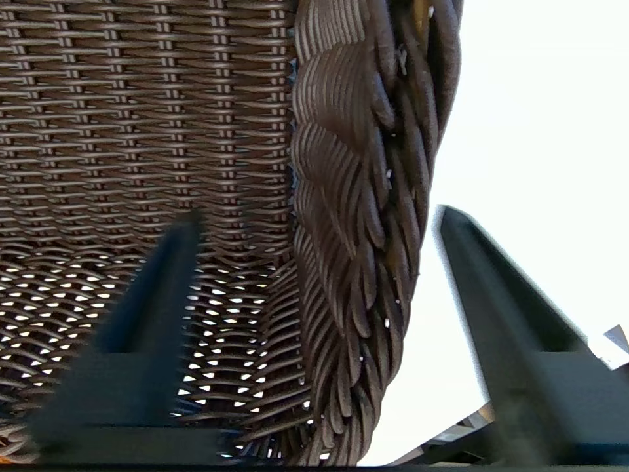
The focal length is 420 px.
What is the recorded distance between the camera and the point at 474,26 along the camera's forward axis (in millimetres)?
178

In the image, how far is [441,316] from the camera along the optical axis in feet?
0.767

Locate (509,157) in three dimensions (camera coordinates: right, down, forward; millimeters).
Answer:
(89, -36, 202)

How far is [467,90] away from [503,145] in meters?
0.031

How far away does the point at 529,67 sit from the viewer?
0.185 m

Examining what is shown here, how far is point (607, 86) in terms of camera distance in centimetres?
18.7

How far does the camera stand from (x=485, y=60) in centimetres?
18.4

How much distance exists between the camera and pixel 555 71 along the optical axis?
7.31 inches

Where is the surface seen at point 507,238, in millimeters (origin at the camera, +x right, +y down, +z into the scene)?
(95, 1, 219)

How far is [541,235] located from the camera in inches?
8.56

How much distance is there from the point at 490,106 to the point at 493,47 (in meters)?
0.024

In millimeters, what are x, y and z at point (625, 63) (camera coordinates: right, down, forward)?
(126, -70, 183)

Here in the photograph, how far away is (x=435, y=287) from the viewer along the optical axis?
0.225 m

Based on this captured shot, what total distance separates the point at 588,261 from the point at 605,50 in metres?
0.098

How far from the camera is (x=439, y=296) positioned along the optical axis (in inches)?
8.98
